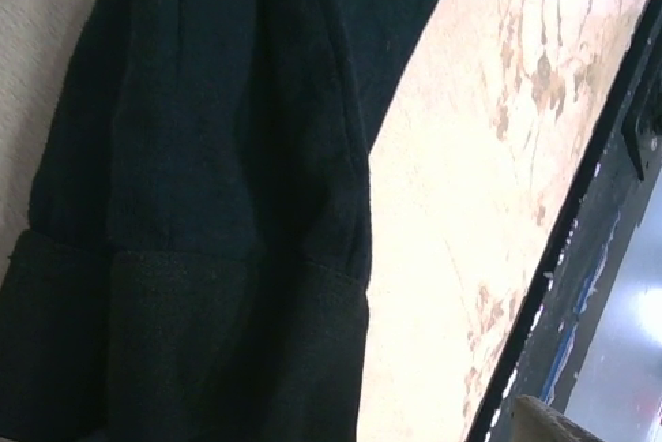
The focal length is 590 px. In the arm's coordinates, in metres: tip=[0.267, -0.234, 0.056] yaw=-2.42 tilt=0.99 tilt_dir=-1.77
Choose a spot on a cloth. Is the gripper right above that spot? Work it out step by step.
Cloth: at (176, 330)
Going straight down, the gripper lands at: (227, 358)
Error right in the image ~ -0.040 m
Error up in the image ~ 0.030 m
Image right, in the arm's axes = (cos(yaw), sin(yaw)) = (cos(-2.42), sin(-2.42)) = (-0.751, -0.661)
Image up, in the arm's axes = (-sin(yaw), cos(yaw)) = (0.661, -0.751)
Move = error right * image right + error up * image up = -0.040 * (-0.751, -0.661) + 0.030 * (0.661, -0.751) = (0.050, 0.004) m
Goal = tip + move = (0.267, -0.234) + (0.050, 0.004) = (0.317, -0.230) m
Length of the move = sqrt(0.050**2 + 0.004**2) = 0.050 m
Lined up (within 0.02 m)? 0.050 >= 0.02, so no
